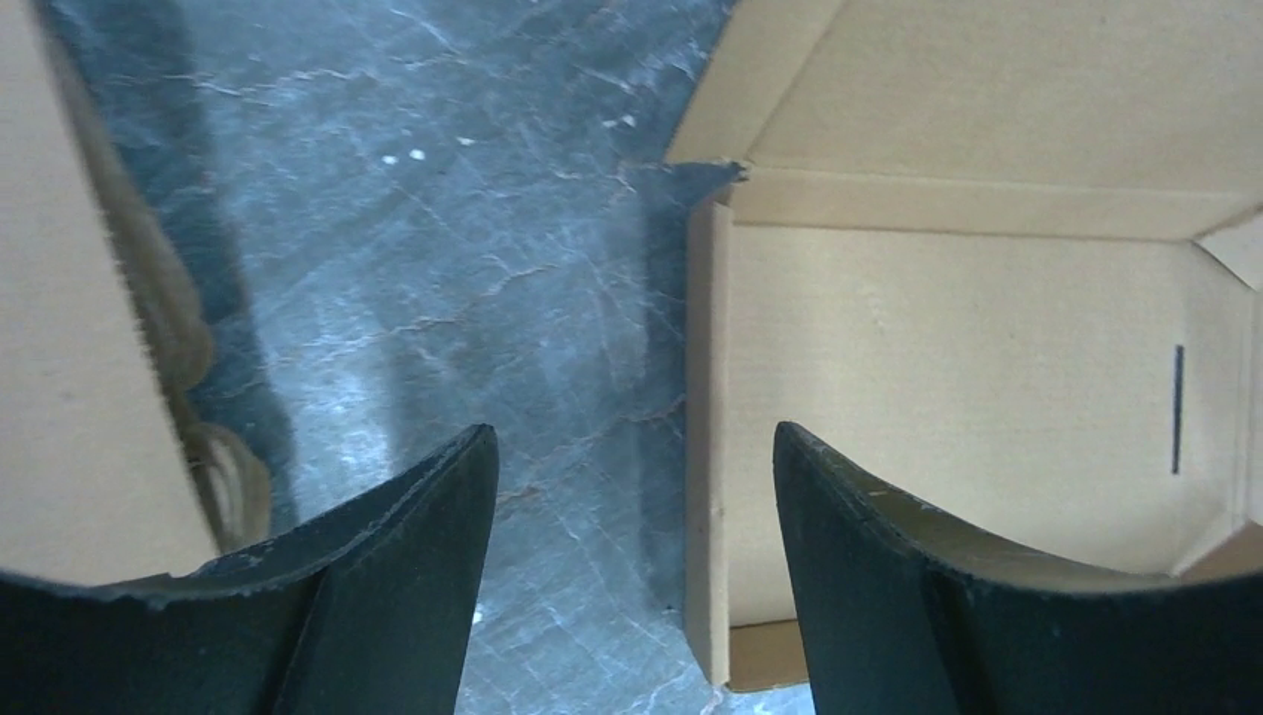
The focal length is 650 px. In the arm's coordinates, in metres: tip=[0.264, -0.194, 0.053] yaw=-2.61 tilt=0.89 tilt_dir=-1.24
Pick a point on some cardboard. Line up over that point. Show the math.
Cardboard: at (103, 522)
Where the gripper would land: (600, 419)
Offset right in the image ≈ -0.111 m
Offset up in the image ≈ -0.014 m
Image right, in the arm's axes = (cos(yaw), sin(yaw)) = (cos(-2.61), sin(-2.61)) = (-0.862, -0.507)
Image up, in the arm's axes = (-sin(yaw), cos(yaw)) = (0.507, -0.862)
Move = offset right * image right + offset up * image up = -0.111 * (-0.862, -0.507) + (-0.014) * (0.507, -0.862) = (0.089, 0.068) m
Target = tip + move = (0.264, -0.194) + (0.089, 0.068) = (0.353, -0.126) m
Length of the move = sqrt(0.089^2 + 0.068^2) = 0.112 m
Lined up before the move (within 0.02 m)? 0.112 >= 0.02, so no
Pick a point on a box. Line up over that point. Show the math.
Box: at (976, 249)
Where the gripper would land: (600, 419)
Offset right in the image ≈ 0.129 m
Offset up in the image ≈ 0.053 m
Image right, in the arm's axes = (cos(yaw), sin(yaw)) = (cos(-2.61), sin(-2.61)) = (-0.862, -0.507)
Image up, in the arm's axes = (-sin(yaw), cos(yaw)) = (0.507, -0.862)
Move = offset right * image right + offset up * image up = 0.129 * (-0.862, -0.507) + 0.053 * (0.507, -0.862) = (-0.084, -0.111) m
Target = tip + move = (0.264, -0.194) + (-0.084, -0.111) = (0.180, -0.305) m
Length of the move = sqrt((-0.084)^2 + (-0.111)^2) = 0.139 m
Lined up before the move (within 0.02 m)? 0.139 >= 0.02, so no
